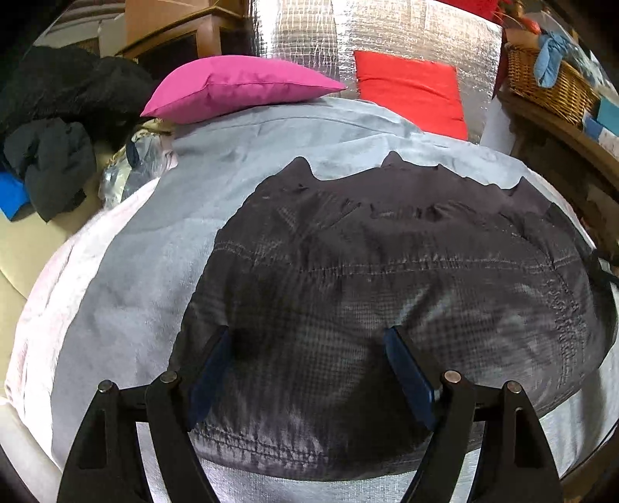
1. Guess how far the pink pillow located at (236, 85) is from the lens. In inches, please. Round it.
I'd estimate 13 in.
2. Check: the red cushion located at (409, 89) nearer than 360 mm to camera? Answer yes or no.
No.
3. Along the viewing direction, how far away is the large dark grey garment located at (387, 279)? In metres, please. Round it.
Its depth is about 0.14 m.
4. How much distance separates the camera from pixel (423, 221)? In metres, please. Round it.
That's 0.18 m.
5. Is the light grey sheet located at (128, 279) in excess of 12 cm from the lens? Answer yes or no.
Yes.
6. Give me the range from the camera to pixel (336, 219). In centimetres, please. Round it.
It's about 19 cm away.
